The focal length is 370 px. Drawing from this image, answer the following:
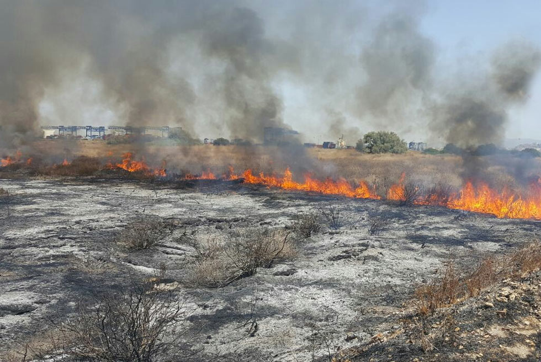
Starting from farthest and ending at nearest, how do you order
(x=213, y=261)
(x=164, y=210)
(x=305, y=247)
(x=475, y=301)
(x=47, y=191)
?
1. (x=47, y=191)
2. (x=164, y=210)
3. (x=305, y=247)
4. (x=213, y=261)
5. (x=475, y=301)

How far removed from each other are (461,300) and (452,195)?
1115 centimetres

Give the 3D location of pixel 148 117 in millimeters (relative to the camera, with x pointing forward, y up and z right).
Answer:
(26172, 4534, -8696)

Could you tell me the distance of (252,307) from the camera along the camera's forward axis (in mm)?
5582

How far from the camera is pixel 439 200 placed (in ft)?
47.6

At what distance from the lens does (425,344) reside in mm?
3693

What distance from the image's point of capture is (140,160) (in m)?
29.3

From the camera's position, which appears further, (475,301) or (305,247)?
(305,247)

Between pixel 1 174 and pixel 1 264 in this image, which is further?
pixel 1 174

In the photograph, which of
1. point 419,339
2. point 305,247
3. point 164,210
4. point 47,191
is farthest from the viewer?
point 47,191

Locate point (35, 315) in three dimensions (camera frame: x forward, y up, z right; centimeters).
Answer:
(531, -195, -340)

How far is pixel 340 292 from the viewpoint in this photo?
20.1 ft

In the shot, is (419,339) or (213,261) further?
(213,261)

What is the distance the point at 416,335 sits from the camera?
13.0 feet

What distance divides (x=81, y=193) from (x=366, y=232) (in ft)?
43.2

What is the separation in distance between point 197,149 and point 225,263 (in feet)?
93.5

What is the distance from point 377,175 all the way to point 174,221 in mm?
15416

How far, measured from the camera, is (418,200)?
1466 centimetres

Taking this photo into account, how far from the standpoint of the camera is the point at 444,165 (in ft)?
97.6

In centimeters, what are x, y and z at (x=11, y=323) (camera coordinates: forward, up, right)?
(508, -196, -358)

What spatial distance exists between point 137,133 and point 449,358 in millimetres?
27391

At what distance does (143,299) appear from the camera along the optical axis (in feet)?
18.1

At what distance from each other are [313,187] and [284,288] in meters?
13.1
